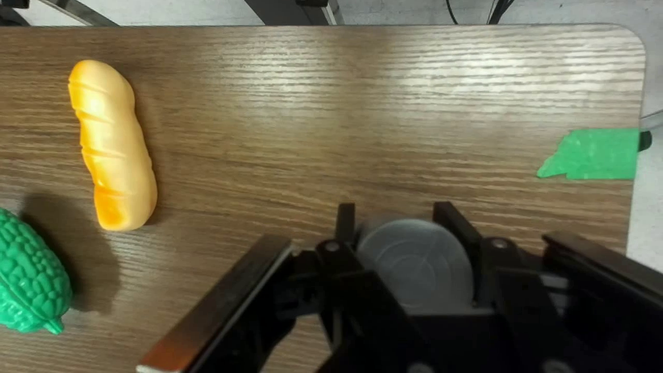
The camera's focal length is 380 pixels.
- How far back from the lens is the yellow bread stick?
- 21.8 cm.
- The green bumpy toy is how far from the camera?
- 21.4 cm.
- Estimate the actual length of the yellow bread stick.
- 10.1 cm.
